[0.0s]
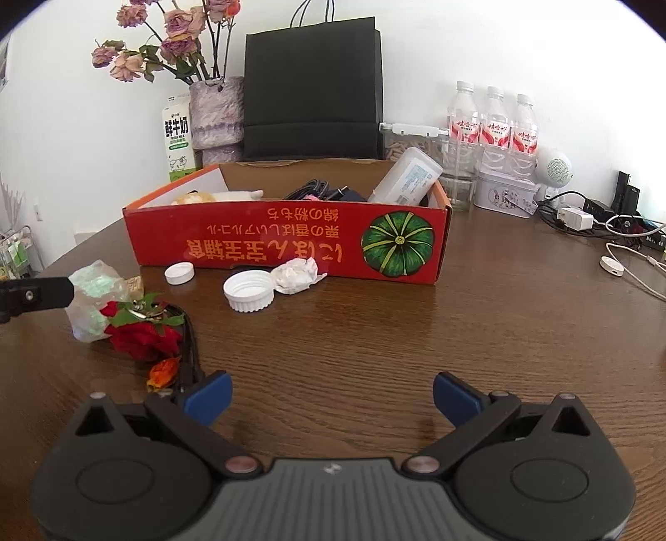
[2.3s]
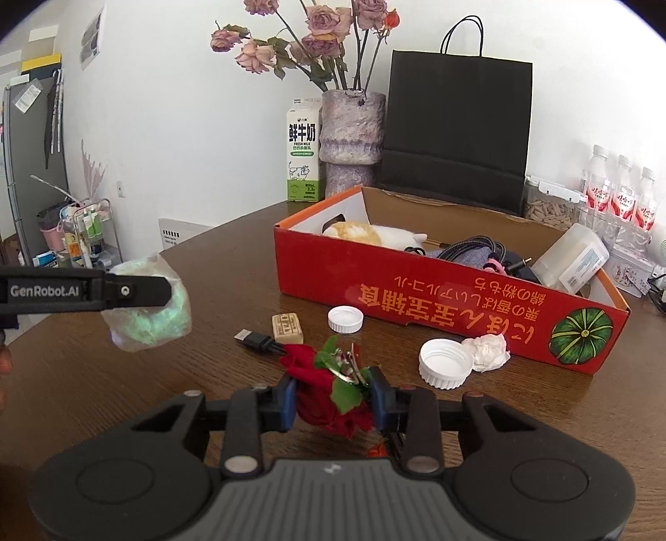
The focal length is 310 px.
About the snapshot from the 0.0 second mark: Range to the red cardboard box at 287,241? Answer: 0.260 metres
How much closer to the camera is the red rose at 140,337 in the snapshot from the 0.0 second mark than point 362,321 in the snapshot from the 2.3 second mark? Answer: 0.103 metres
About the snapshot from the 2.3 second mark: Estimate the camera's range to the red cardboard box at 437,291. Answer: 0.235 metres
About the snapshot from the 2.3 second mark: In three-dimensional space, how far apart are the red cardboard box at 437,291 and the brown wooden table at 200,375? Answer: 0.193 metres
